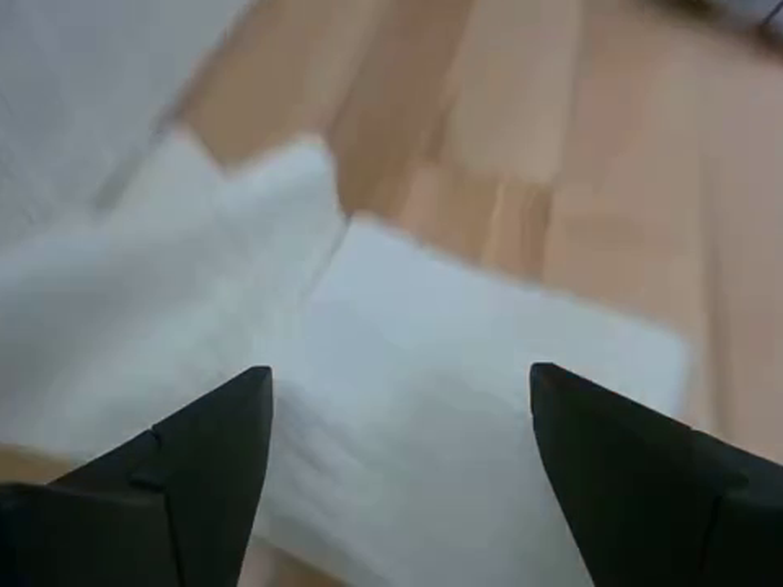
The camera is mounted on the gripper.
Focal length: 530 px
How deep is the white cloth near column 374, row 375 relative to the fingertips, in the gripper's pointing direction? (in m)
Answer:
0.025 m
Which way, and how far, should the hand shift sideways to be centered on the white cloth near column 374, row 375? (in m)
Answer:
left 0.007 m
